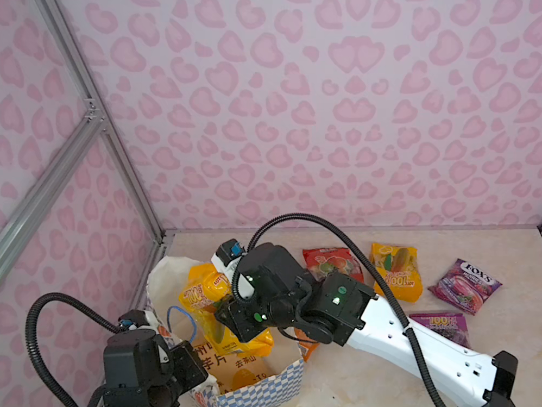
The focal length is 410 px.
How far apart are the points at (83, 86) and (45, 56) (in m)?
0.090
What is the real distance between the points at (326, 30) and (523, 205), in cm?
76.0
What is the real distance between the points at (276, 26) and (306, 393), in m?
0.786
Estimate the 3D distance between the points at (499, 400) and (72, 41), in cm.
100.7
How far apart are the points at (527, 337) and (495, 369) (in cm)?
58.1
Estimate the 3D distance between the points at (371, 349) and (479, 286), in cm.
64.0
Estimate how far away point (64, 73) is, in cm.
84.8
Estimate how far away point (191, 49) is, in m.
0.867
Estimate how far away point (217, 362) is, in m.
0.875
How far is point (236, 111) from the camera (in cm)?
97.3
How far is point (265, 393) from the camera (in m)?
0.688
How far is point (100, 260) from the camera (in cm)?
98.8
